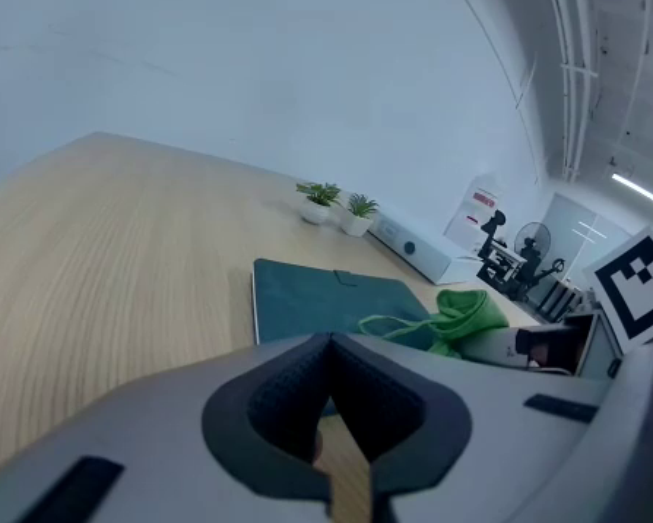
Tell me by how much the spot at pixel (487, 269) is farther from the camera than the spot at pixel (450, 31). (Unit: centimeters)
152.0 centimetres
For this image, is the spot at pixel (430, 195) less than 80 centimetres away from the camera? (yes/no)
No
Looking at this photo, would you say the spot at pixel (149, 247) is nearer to the camera than the spot at pixel (240, 124)? (yes/no)
Yes
Please compute the straight-line distance between the spot at pixel (487, 269) and the spot at pixel (247, 139). (Unit: centimeters)
271.1 centimetres
Could you estimate how far the spot at pixel (463, 282) is from the camera? (Unit: centimeters)
50.8 centimetres
Distance of the spot at pixel (247, 139) from the lens? (Unit: centimeters)
68.3 centimetres
How far off is the spot at pixel (149, 247) from the spot at pixel (450, 31)? (Unit: centimeters)
163.5 centimetres
